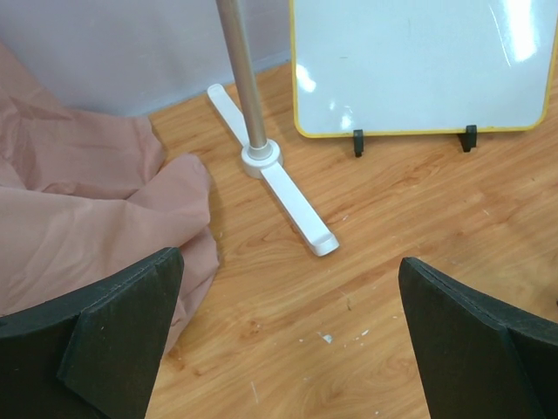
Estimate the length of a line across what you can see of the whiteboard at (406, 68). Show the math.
Actual size: about 34.6 cm
Edges: (292, 68), (552, 68)
Size in pixels = 552 - 292 = 260 px
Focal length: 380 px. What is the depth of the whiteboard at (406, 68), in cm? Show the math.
Distance = focal length * actual size / size in pixels = 380 * 34.6 / 260 = 50.6 cm
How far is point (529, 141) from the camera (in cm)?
54.3
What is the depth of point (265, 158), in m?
0.532
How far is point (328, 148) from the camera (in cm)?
56.8
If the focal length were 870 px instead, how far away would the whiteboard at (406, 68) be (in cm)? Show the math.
Distance = focal length * actual size / size in pixels = 870 * 34.6 / 260 = 115.8 cm
